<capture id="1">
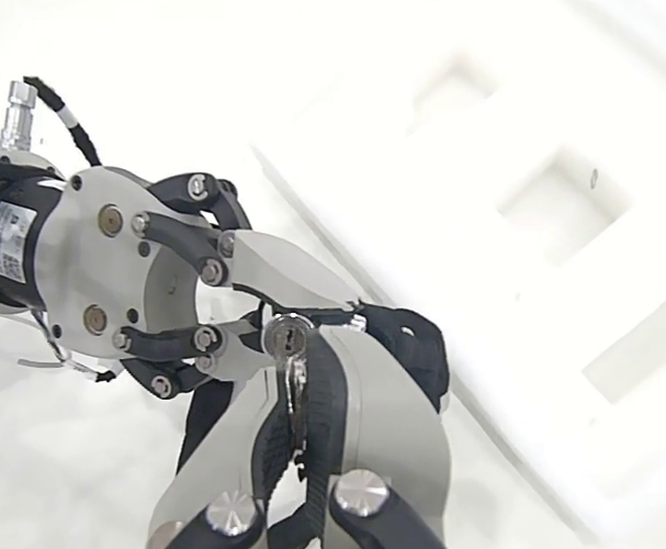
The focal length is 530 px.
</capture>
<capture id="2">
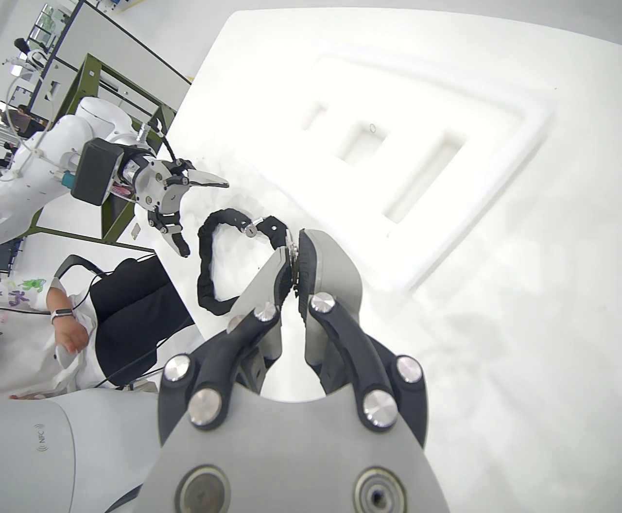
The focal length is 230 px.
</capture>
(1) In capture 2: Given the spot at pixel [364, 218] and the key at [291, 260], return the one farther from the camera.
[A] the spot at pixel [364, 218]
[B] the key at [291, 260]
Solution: [A]
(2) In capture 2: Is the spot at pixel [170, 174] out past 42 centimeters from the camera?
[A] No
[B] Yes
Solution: [A]
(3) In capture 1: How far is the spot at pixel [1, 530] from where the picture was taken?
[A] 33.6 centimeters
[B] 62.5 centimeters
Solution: [A]
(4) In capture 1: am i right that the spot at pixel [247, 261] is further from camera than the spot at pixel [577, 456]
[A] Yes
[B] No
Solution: [B]
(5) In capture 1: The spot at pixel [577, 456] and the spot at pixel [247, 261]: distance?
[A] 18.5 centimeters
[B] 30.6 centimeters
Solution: [A]
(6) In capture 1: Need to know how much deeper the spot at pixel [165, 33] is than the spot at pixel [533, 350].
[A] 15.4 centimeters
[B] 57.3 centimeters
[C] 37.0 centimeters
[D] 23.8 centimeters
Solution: [A]
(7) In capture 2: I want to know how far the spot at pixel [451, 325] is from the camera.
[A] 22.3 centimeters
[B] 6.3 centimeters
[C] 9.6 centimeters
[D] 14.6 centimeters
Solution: [A]
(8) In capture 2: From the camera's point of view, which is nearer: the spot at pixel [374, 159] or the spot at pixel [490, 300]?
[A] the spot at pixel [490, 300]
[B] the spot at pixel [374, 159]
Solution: [A]
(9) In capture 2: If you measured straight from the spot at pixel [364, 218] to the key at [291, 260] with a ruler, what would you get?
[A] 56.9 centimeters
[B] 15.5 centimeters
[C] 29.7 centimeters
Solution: [B]
